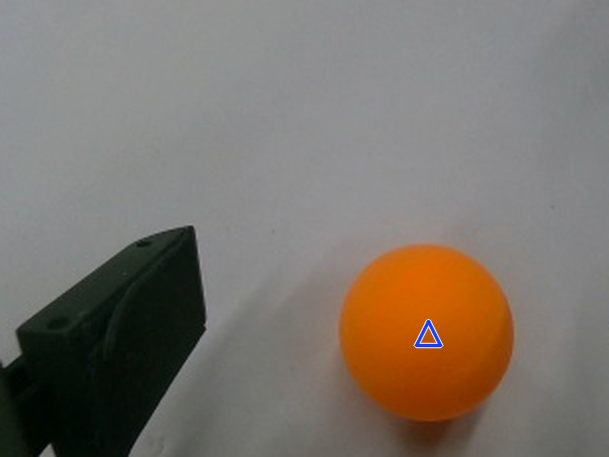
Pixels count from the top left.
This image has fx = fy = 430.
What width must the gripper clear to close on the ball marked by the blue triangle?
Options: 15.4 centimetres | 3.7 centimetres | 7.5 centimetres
3.7 centimetres
